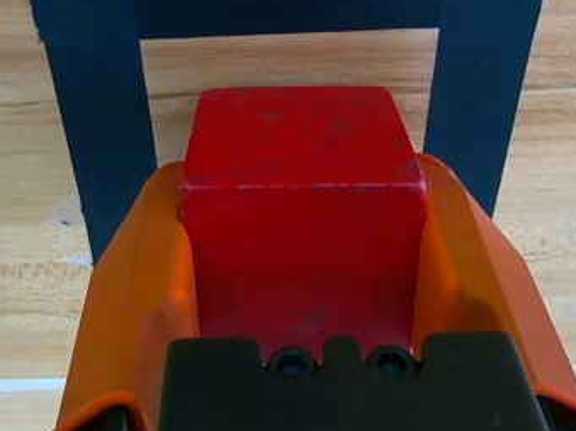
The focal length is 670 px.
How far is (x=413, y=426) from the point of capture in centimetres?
7.1

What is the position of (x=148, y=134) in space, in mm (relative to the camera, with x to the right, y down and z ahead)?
(-32, -18, 150)

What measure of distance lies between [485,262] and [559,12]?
0.206ft

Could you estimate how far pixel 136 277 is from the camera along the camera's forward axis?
0.10 metres

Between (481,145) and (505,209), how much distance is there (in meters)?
0.02

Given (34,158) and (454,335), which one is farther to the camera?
(34,158)

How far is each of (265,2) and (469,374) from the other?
85 mm

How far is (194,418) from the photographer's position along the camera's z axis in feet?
0.23

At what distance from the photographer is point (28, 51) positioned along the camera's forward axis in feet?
0.44

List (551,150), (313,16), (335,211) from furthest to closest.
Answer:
(551,150) → (313,16) → (335,211)

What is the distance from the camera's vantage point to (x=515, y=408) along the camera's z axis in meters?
0.07

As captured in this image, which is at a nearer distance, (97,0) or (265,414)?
(265,414)

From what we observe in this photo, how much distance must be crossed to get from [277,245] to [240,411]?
4.5 cm

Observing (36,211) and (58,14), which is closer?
(58,14)

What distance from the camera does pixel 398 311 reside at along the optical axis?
125 millimetres

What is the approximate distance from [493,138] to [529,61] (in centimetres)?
2.0

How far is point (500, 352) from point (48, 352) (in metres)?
0.15

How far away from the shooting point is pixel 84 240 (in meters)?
0.17

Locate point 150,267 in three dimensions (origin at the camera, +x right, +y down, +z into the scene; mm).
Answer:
(-22, 8, 105)

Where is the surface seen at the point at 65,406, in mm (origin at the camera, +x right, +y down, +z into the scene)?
(-29, 24, 87)

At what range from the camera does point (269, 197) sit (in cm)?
10.9

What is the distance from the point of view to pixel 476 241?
0.11 metres

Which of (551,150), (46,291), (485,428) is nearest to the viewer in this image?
(485,428)
